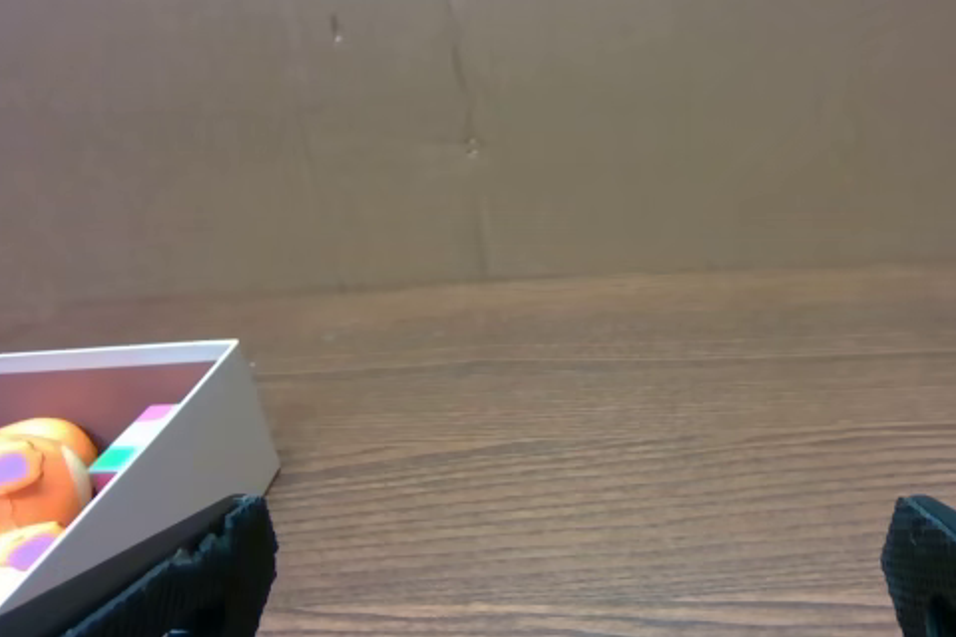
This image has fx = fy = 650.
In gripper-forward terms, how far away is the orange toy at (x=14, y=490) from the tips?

Roughly 149 millimetres ahead of the tips.

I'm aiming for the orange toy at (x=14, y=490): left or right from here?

For the orange toy at (x=14, y=490), it's left.

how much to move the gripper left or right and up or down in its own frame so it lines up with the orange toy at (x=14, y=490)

You'd move 248 millimetres left and 126 millimetres down.

